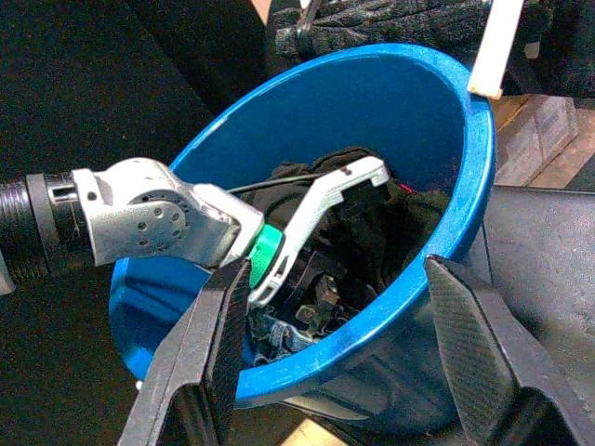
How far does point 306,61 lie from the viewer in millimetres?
385

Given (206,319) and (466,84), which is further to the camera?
(466,84)

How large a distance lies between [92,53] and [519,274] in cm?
53.5

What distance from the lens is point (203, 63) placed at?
0.470m

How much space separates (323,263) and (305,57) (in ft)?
0.876

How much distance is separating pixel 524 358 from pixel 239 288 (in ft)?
0.208

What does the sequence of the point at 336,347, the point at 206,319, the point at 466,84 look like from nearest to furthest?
the point at 206,319
the point at 336,347
the point at 466,84

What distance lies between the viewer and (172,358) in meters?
0.072

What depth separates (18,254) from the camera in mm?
177

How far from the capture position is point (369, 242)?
295 millimetres

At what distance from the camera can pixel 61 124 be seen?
40.9cm

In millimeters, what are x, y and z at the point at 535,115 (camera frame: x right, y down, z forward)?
(545, -239, 846)

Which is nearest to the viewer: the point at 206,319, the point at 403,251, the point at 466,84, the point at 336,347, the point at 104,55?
the point at 206,319

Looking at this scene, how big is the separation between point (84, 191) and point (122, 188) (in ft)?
0.060

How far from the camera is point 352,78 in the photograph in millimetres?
341

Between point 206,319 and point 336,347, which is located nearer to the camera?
point 206,319

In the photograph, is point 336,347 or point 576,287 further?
point 576,287

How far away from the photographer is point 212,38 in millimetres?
465

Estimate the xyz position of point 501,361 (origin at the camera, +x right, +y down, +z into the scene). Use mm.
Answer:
(39, 27, 70)

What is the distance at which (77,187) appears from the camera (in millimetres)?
187

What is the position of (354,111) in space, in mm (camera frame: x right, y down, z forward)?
(56, -106, 367)

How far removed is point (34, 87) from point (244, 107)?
0.218 metres
